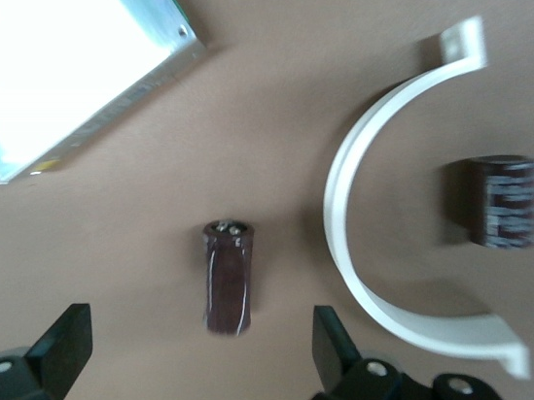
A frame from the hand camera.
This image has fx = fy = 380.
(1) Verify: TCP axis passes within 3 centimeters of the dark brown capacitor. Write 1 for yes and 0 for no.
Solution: 1
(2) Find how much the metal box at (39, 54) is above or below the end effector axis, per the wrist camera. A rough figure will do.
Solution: It's 12 centimeters up.
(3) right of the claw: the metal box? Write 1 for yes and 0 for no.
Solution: 0
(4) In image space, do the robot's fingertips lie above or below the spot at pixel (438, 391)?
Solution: In the frame, the robot's fingertips are above the spot at pixel (438, 391).
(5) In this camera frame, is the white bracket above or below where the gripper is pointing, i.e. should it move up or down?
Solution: Go up to aim at the white bracket.
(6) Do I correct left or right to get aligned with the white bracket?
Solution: Right, that's it.
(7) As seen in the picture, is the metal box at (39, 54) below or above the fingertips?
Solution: In the picture, the metal box at (39, 54) is above the fingertips.
